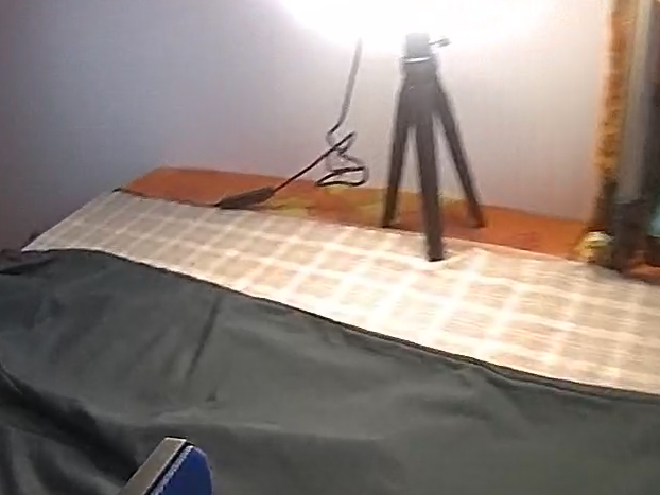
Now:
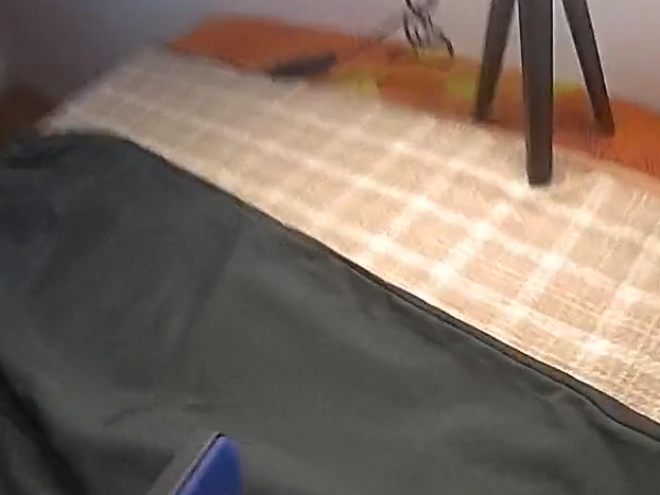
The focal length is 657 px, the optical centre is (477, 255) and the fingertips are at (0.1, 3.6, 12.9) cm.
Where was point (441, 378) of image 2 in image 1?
[385, 371]
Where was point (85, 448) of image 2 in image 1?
[133, 437]
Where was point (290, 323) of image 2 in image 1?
[272, 353]
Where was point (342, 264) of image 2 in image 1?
[304, 315]
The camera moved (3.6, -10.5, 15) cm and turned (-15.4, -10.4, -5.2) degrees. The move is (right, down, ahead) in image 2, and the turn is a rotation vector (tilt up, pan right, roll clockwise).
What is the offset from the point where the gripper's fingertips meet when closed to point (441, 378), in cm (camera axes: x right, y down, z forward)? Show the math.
In image 1: (385, 371)
Lens distortion: small
With the camera's turn undone = (385, 371) rotated by (15.4, 10.4, 5.2) degrees = (504, 189)
Disparity in y = 189 - 378 = -189 px
Pixels from centre = 189 - 255 = -66 px
Depth = (focal length · move down - pixels from centre · move ahead) / disparity = (657 · (-10.5) - (-66) · 15) / (-189) = (-6898.5 - (-990)) / (-189) = -5908.5 / (-189) = 31.3 cm
Right of the camera = (x - centre x) · depth / focal length = (441 - 477) · 31.3 / 657 = -1.7 cm
Down from the camera = (y - centre y) · depth / focal length = (378 - 255) · 31.3 / 657 = 5.9 cm
Offset = (right, down, depth) - fingertips = (-1.7, 5.9, 31.3) - (0.1, 3.6, 12.9) = (-1.8, 2.3, 18.4) cm
Between the fingers? no
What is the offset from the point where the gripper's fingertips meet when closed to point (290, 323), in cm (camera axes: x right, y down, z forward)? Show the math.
In image 1: (272, 353)
Lens distortion: small
With the camera's turn undone = (272, 353) rotated by (15.4, 10.4, 5.2) degrees = (398, 162)
Disparity in y = 162 - 323 = -161 px
Pixels from centre = 162 - 255 = -93 px
Depth = (focal length · move down - pixels from centre · move ahead) / disparity = (657 · (-10.5) - (-93) · 15) / (-161) = (-6898.5 - (-1395)) / (-161) = -5503.5 / (-161) = 34.2 cm
Right of the camera ≈ -10.0 cm
Down from the camera ≈ 3.7 cm
Offset = (right, down, depth) - fingertips = (-10.0, 3.7, 34.2) - (0.1, 3.6, 12.9) = (-10.1, 0.1, 21.3) cm
Between the fingers? no
